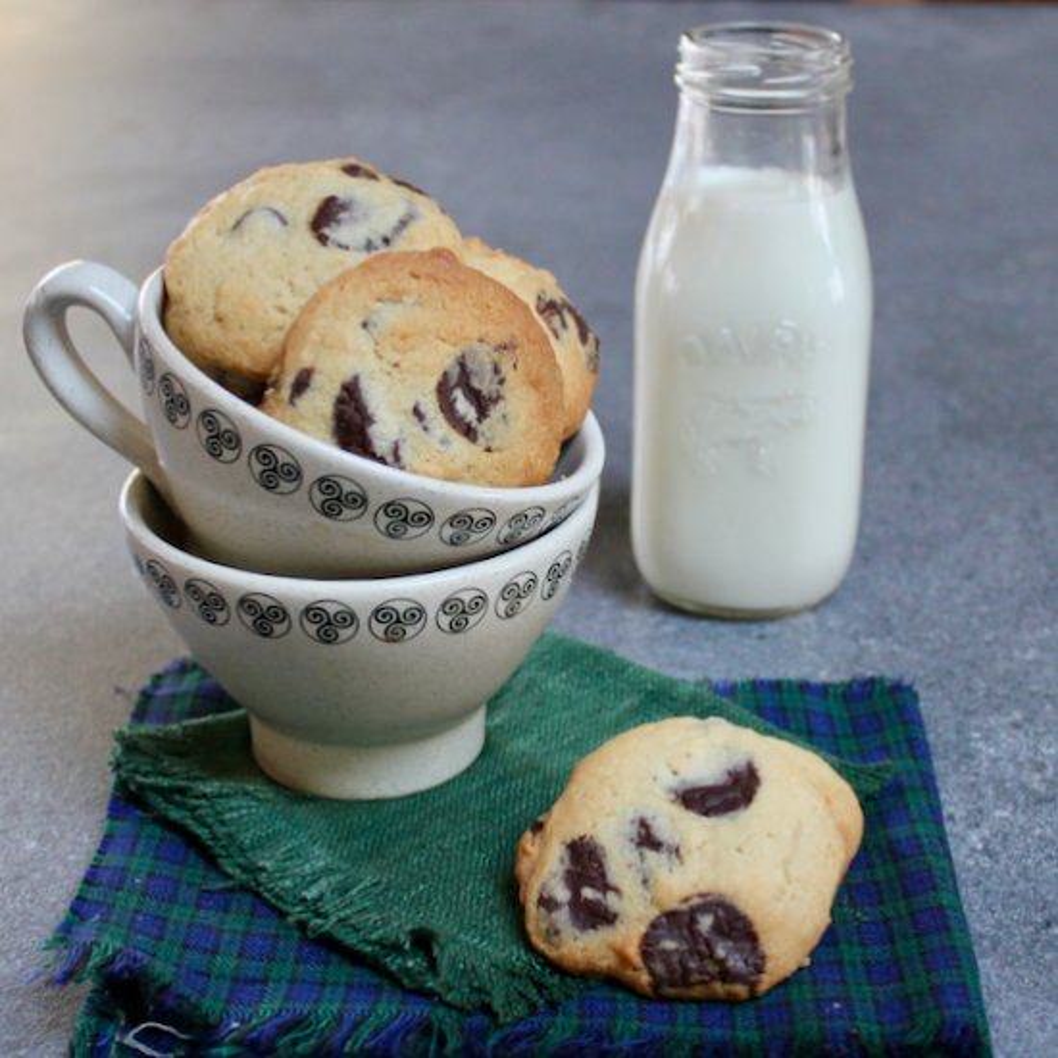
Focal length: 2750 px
the glass milk bottle width across: 6.2 centimeters
the chocolate chunk in cookie at pixel 701,947 measured width: 2.5 centimeters
the stack of bowls measured width: 13.1 centimeters
max dimension of the glass milk bottle: 15.6 centimeters
the chocolate chip cookie at pixel 689,860 aperture needed: 7.4 centimeters
closest between the glass milk bottle and the stack of bowls: the stack of bowls
